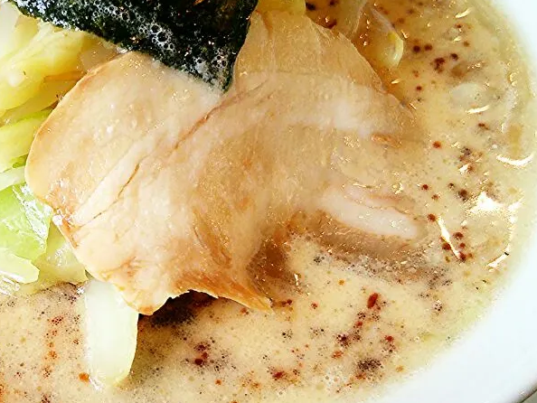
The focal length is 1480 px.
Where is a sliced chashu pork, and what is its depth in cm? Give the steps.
Position in the image: (222, 164)
Endpoints: (46, 201), (410, 119)
Apparent span = sqrt((410 - 46)**2 + (201 - 119)**2) = 373 px
Real span ~ 8.3 cm
Depth = focal length * real span / apparent span = 1480 * 8.3 / 373 = 32.9 cm
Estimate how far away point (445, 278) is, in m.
0.334
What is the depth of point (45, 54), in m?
0.330
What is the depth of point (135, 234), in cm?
32.2
